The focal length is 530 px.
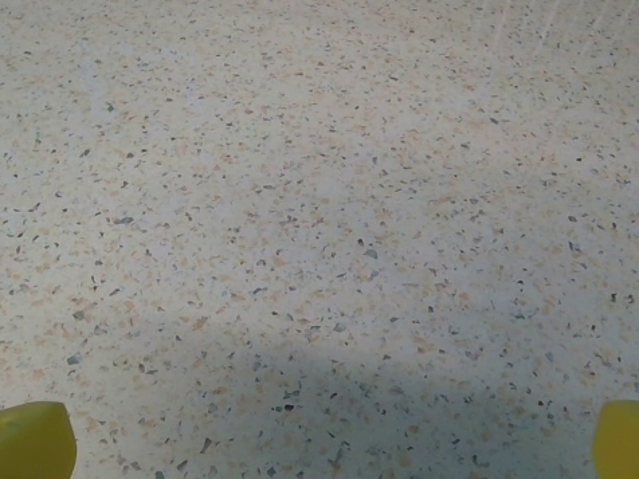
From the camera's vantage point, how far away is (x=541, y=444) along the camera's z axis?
0.17m

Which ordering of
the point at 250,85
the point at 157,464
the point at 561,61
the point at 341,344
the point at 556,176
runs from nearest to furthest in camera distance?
1. the point at 157,464
2. the point at 341,344
3. the point at 556,176
4. the point at 250,85
5. the point at 561,61

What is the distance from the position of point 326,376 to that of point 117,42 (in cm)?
22.5

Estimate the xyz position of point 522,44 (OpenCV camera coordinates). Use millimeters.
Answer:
(120, -115, 307)

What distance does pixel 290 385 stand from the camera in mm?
176

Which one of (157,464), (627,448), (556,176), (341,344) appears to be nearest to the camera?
(627,448)

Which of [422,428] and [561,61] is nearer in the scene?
[422,428]

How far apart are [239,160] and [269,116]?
0.111 ft

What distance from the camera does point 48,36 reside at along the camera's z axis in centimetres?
29.3

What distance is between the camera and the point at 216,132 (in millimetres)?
250

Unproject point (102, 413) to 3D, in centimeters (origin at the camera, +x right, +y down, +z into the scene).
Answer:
(-6.9, 5.6, 16.8)

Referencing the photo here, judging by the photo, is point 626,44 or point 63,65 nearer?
point 63,65

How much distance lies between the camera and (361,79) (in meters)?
0.28

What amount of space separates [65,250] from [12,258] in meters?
0.02

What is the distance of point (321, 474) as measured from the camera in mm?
159

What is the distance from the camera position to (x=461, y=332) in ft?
0.62

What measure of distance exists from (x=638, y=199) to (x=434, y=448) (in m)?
0.15

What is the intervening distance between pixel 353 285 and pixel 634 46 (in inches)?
9.79

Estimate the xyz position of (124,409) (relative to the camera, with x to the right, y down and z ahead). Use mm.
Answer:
(-62, 54, 168)

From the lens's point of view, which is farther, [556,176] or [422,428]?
[556,176]

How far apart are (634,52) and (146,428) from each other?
32.8 cm

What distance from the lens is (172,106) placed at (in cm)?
26.0

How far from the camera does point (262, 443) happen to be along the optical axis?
164mm
